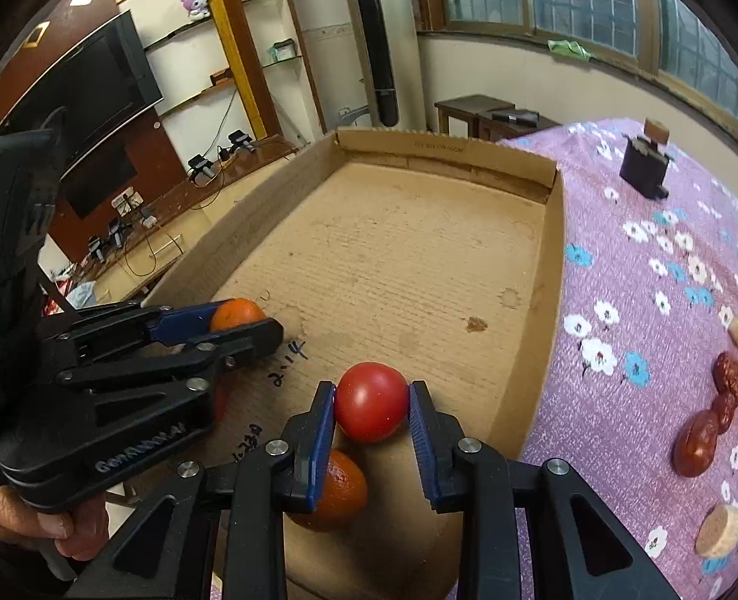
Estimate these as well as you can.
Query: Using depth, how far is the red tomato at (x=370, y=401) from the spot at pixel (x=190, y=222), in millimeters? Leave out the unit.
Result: 1624
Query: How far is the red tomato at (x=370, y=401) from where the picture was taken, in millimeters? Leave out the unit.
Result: 105
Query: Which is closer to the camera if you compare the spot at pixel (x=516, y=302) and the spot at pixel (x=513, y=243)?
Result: spot at pixel (x=516, y=302)
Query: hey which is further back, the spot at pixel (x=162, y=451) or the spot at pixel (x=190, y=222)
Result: spot at pixel (x=190, y=222)
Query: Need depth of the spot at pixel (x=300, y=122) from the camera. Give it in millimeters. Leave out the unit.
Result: 1720
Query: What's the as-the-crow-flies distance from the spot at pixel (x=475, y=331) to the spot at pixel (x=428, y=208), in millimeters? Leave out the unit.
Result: 108
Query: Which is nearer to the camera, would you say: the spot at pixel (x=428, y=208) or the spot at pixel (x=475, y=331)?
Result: spot at pixel (x=475, y=331)
